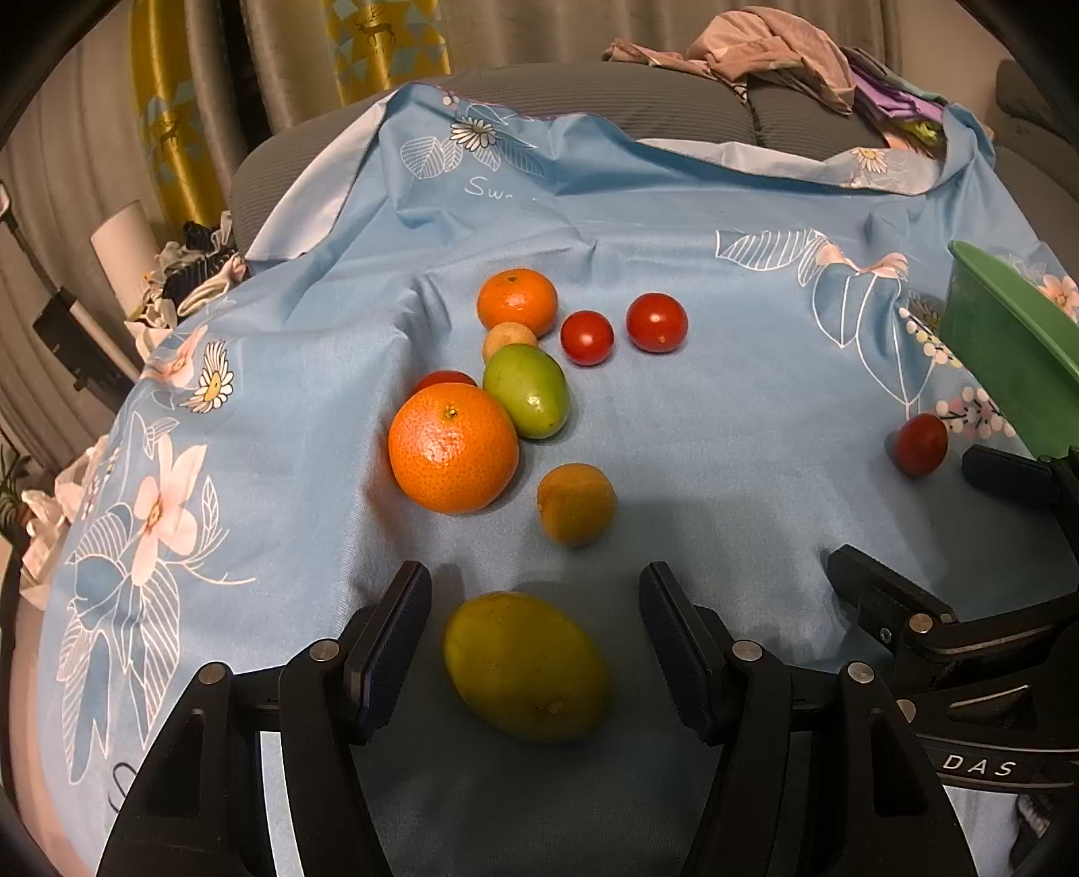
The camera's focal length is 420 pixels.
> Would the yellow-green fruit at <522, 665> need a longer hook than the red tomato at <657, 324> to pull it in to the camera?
no
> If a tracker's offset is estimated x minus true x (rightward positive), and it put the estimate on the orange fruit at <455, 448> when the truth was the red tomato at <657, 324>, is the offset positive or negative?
negative
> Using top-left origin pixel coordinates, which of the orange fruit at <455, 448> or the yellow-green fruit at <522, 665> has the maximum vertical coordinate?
the yellow-green fruit
